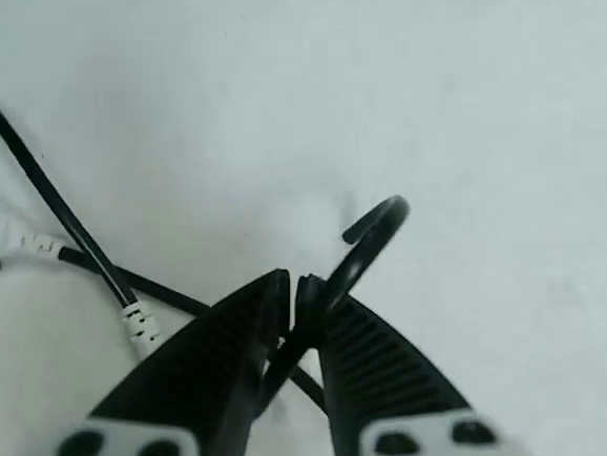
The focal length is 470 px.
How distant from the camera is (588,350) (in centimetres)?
15.0

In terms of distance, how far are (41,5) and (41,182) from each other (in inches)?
3.08

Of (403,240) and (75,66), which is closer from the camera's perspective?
(403,240)

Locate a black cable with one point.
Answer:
(369, 236)

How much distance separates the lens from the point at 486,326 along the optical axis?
0.515ft

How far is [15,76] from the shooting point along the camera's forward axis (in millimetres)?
205

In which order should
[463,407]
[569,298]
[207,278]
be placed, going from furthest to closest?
[207,278], [569,298], [463,407]

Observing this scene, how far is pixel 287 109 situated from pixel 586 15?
4.31 inches

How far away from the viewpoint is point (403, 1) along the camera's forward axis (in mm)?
174

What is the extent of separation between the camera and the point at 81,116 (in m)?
0.197

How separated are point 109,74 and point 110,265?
7.8 centimetres

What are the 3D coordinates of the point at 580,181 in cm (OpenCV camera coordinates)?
(9.2, -1.6, 15.5)

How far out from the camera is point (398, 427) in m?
0.078

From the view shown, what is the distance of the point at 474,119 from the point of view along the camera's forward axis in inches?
6.48

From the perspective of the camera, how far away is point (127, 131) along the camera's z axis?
192mm

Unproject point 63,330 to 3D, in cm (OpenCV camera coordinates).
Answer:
(-9.3, 4.0, 18.9)
